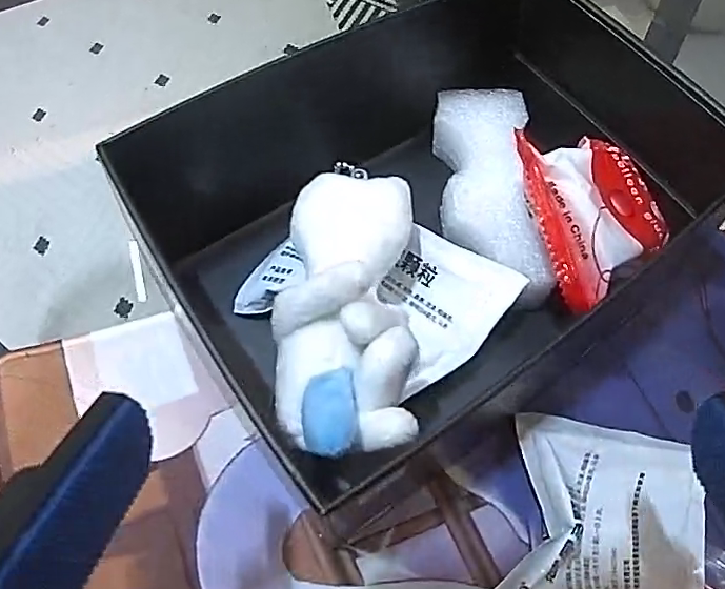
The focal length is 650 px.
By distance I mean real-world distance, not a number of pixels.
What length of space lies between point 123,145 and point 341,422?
97mm

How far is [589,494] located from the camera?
0.187 m

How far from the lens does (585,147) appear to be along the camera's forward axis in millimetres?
214

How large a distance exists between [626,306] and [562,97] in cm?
9.9

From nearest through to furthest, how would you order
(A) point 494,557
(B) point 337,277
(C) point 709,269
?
(B) point 337,277, (A) point 494,557, (C) point 709,269

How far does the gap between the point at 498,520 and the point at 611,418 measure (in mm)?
54

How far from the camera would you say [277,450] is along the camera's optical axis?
132 mm

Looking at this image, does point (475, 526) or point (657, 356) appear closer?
point (475, 526)

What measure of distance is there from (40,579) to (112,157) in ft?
0.413

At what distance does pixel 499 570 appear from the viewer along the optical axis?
187mm

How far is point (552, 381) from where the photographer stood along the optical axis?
205mm

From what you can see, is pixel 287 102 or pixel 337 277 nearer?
pixel 337 277

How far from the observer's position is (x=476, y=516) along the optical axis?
7.68 inches

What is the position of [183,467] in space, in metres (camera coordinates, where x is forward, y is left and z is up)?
(0.200, 0.058, -0.057)

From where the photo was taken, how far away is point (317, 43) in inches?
7.44

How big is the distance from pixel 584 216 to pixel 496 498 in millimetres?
95

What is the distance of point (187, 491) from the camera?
0.196 metres

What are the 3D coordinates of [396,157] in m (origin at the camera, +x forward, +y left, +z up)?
(0.257, -0.013, 0.055)

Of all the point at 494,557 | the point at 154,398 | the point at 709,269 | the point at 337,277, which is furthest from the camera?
the point at 709,269

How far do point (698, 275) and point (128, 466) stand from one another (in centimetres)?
22.5

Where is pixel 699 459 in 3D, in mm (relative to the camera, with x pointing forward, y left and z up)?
(102, -59, -31)

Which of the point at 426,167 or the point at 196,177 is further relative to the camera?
the point at 426,167

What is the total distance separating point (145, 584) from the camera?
0.181 metres
